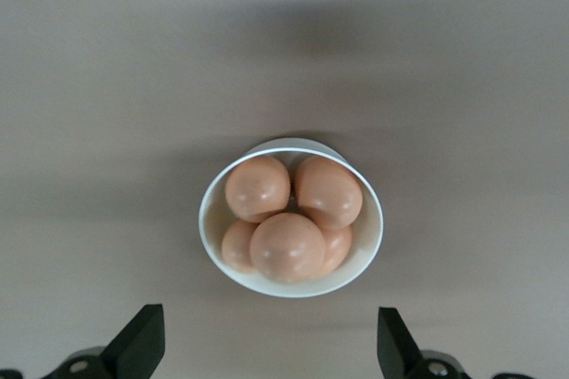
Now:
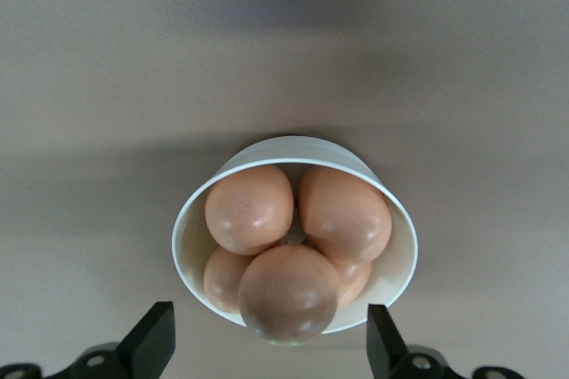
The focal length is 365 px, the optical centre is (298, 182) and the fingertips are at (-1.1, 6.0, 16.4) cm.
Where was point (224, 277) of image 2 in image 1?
[238, 243]
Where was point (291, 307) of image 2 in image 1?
[288, 252]
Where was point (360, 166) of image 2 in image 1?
[339, 157]
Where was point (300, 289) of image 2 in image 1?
[295, 239]
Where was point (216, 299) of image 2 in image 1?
[231, 261]
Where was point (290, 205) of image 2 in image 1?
[288, 185]
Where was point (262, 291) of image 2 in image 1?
[266, 242]
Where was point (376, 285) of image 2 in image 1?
[356, 255]
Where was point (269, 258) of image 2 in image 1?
[272, 220]
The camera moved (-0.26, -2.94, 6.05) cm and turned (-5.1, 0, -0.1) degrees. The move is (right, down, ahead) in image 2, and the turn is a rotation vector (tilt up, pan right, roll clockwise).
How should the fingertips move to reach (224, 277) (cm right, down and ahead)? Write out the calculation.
In image 1: (238, 243)
Lens distortion: small
Corrected for the turn = (238, 243) rotated by (5.1, 0, 0.1) degrees = (239, 210)
Disparity in y = 210 - 277 = -67 px
Pixels from centre = 210 - 182 = 28 px
Depth = (focal length * move down - pixels from centre * move ahead) / disparity = (365 * (-2.94) - 28 * 6.05) / (-67) = (-1073.1 - 169.4) / (-67) = -1242.5 / (-67) = 18.5 cm
Right of the camera = (x - centre x) * depth / focal length = (224 - 298) * 18.5 / 365 = -3.8 cm
Down from the camera = (y - centre y) * depth / focal length = (277 - 182) * 18.5 / 365 = 4.8 cm
From the fingertips = (right, down, depth) - fingertips = (-3.8, 4.8, 18.5) - (-1.1, 6.0, 16.4) = (-2.7, -1.2, 2.1) cm
Would closing now pinch that exact spot? no
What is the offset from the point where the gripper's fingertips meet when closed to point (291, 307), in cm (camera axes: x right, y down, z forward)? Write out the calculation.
In image 1: (288, 252)
Lens distortion: small
Corrected for the turn = (288, 252) rotated by (5.1, 0, 0.1) degrees = (288, 219)
Disparity in y = 219 - 307 = -88 px
Pixels from centre = 219 - 182 = 37 px
Depth = (focal length * move down - pixels from centre * move ahead) / disparity = (365 * (-2.94) - 37 * 6.05) / (-88) = (-1073.1 - 223.85) / (-88) = -1296.95 / (-88) = 14.7 cm
Right of the camera = (x - centre x) * depth / focal length = (291 - 298) * 14.7 / 365 = -0.3 cm
Down from the camera = (y - centre y) * depth / focal length = (307 - 182) * 14.7 / 365 = 5.0 cm
From the fingertips = (right, down, depth) - fingertips = (-0.3, 5.0, 14.7) - (-1.1, 6.0, 16.4) = (0.8, -1.0, -1.7) cm
Would closing now pinch that exact spot? maybe
